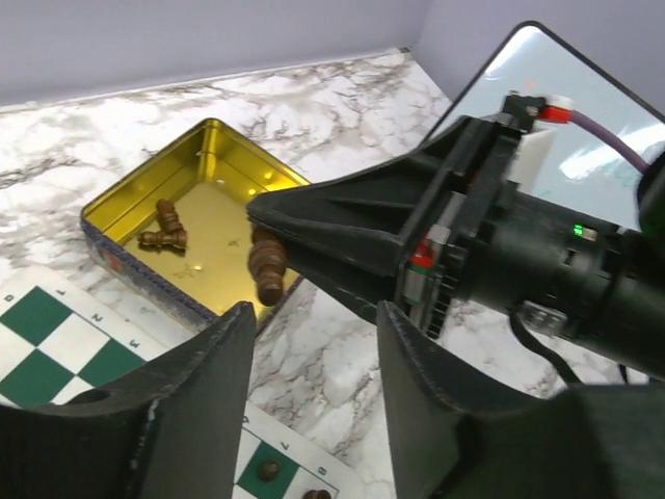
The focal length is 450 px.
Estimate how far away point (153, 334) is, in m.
0.375
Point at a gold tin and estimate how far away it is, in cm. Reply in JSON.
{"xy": [211, 171], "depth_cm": 47.3}
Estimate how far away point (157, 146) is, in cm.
47.3
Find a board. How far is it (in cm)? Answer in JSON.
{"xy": [40, 343], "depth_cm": 34.2}
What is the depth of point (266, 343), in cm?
40.3
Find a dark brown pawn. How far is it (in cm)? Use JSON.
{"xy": [168, 218], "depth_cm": 41.1}
